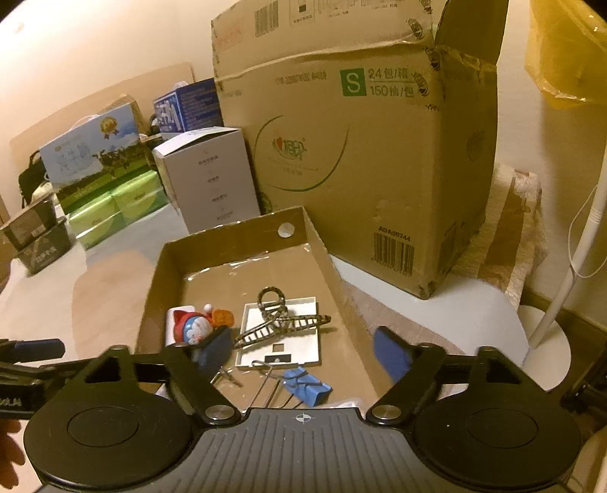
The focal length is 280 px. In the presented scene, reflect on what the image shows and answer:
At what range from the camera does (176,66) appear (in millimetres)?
1429

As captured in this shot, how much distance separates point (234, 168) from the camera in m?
0.430

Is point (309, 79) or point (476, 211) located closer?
point (309, 79)

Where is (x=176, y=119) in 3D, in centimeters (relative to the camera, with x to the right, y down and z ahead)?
(-25.4, -28.9, 48.1)

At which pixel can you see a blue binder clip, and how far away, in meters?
[307, 387], 0.236 meters

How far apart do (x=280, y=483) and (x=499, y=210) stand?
570mm

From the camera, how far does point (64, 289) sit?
17.54 inches

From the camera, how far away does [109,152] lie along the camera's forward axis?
0.560 metres

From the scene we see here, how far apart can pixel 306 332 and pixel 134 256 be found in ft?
1.317

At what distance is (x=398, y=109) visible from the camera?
213mm

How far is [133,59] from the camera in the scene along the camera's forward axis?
47.55 inches

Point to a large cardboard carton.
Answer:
(353, 152)

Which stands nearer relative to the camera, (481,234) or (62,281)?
(481,234)

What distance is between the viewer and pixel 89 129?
0.497 metres

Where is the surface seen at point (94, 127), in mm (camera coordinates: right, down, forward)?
(-514, -335, 504)

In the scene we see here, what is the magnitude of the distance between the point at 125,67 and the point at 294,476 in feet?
6.686

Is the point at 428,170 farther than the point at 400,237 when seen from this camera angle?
No

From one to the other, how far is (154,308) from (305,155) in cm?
26.2

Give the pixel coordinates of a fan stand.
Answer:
(558, 303)

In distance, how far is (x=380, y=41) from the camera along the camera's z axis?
184 mm

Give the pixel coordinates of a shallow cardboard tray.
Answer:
(326, 262)

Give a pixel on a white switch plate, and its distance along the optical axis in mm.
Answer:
(300,341), 294 mm
